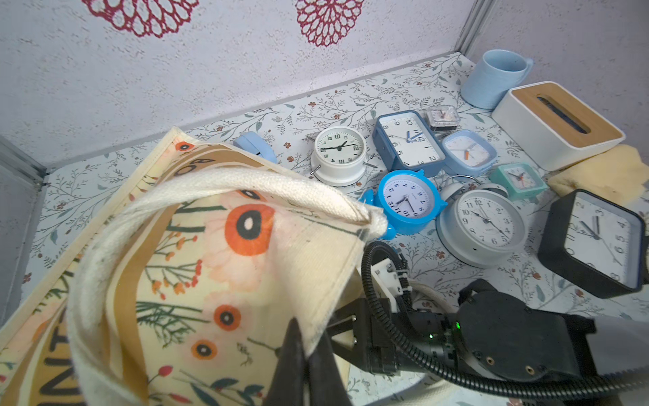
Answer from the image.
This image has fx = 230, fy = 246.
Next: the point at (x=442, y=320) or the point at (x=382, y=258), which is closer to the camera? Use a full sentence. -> From the camera's viewpoint, the closer of the point at (x=442, y=320) and the point at (x=382, y=258) is the point at (x=442, y=320).
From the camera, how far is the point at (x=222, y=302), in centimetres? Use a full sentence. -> The camera is separated from the point at (x=222, y=302) by 12.6 centimetres.
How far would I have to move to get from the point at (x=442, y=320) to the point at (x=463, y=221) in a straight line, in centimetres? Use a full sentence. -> The point at (x=442, y=320) and the point at (x=463, y=221) sit about 22.2 centimetres from each other.
